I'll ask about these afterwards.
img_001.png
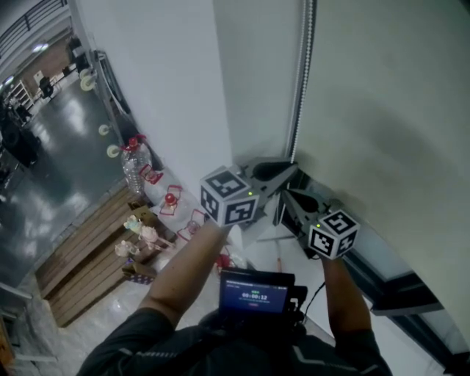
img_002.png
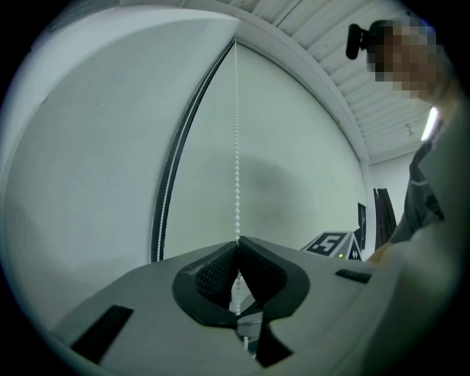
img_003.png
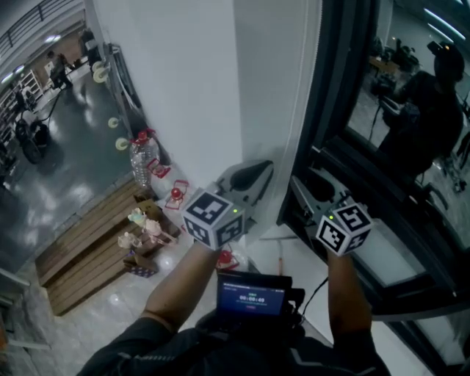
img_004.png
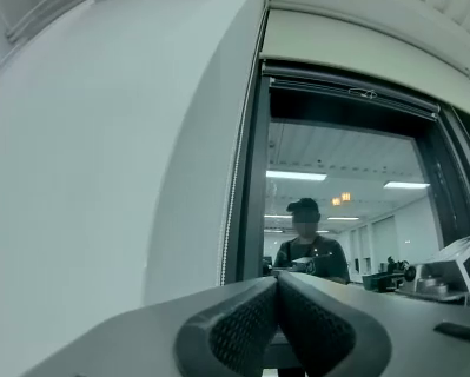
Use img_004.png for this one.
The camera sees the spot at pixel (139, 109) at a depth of 151 millimetres.
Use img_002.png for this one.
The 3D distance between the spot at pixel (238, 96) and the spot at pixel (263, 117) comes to 113 millimetres.
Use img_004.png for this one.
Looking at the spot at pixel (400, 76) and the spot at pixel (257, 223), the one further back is the spot at pixel (400, 76).
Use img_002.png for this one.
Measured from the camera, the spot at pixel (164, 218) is 173 millimetres away.
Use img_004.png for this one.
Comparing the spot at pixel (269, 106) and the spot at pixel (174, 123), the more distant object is the spot at pixel (269, 106).
